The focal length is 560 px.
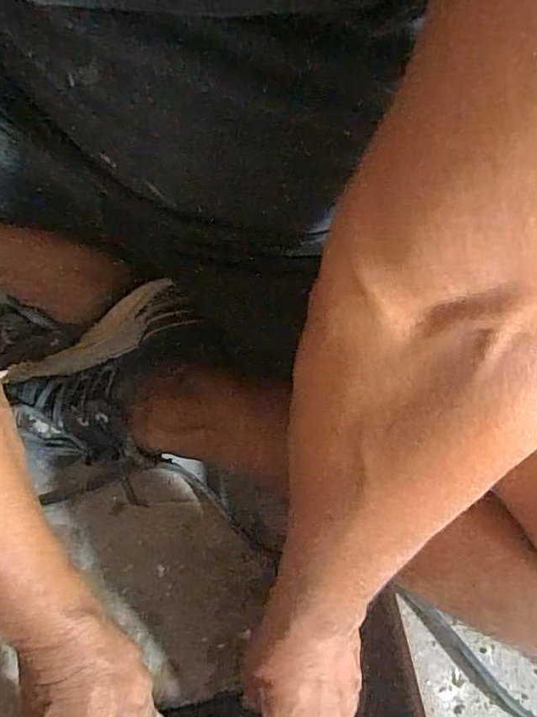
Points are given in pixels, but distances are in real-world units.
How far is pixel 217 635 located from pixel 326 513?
0.860 ft

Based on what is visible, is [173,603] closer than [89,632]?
No

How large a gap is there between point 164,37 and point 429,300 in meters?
0.153

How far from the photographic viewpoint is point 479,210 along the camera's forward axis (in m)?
0.144

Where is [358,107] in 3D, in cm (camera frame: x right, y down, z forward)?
(3.7, -10.0, 23.6)

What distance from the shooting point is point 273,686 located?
13.21 inches

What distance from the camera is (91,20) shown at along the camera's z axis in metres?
0.232

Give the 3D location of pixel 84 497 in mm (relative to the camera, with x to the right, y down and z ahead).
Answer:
(-167, 127, 505)

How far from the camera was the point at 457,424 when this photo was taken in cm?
19.1

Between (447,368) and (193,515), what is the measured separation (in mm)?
362

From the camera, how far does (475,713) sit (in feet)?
1.083

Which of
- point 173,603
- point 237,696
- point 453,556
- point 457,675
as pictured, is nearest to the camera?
point 453,556

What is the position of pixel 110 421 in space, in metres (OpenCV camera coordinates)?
(-0.123, 0.051, 0.437)

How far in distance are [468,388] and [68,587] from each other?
0.910ft

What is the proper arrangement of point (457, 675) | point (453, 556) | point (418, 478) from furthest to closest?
point (457, 675)
point (453, 556)
point (418, 478)

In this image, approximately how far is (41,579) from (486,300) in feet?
0.956

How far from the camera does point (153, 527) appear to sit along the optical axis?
1.616 feet

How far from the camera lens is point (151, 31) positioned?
234 mm

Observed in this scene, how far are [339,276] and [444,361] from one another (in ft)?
0.150

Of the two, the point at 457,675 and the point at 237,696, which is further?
the point at 237,696

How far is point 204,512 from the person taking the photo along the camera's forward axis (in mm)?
496

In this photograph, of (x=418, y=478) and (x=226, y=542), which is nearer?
(x=418, y=478)

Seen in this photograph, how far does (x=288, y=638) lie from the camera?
0.311 meters
